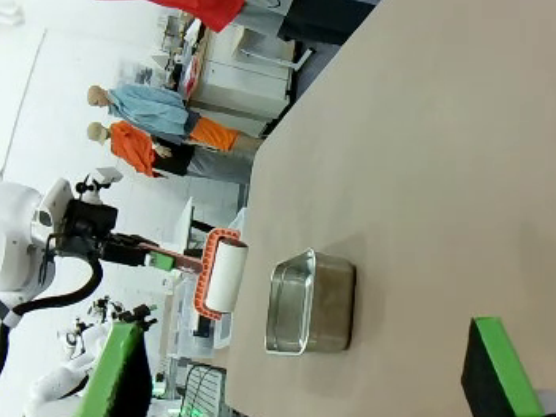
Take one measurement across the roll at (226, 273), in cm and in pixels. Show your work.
Physical span ≈ 10.5 cm
Edges: (218, 311), (233, 243)
Apparent span = √((233 - 218)² + (311 - 243)²) = 70 px
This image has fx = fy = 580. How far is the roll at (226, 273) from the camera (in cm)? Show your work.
Depth = focal length × physical span / apparent span = 580 × 10.5 / 70 = 87.0 cm
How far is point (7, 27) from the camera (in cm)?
498.2
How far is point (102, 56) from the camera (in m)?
5.305
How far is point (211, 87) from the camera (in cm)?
466.8
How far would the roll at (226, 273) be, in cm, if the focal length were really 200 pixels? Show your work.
Depth = focal length × physical span / apparent span = 200 × 10.5 / 70 = 30.0 cm
